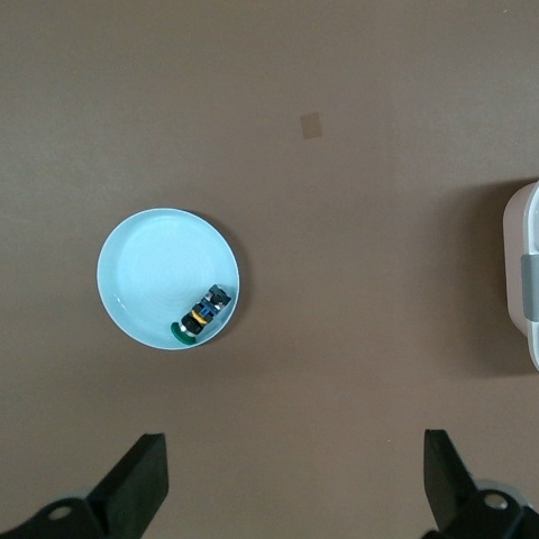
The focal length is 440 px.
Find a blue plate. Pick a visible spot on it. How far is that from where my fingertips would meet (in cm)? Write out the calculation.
Where the fingertips would meet: at (298, 438), depth ≈ 16.4 cm
Blue plate: at (161, 258), depth ≈ 56.8 cm
Ahead = object depth − fingertip depth = 56.8 − 16.4 = 40.4 cm
Right of the fingertips ≈ -20.5 cm
Down from the fingertips ≈ -8.3 cm
Straight-line distance = √(ahead² + right² + down²) = √(40.4² + (-20.5)² + (-8.3)²) = 46.1 cm
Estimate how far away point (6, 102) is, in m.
0.544
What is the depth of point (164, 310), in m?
0.580
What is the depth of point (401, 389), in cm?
58.9
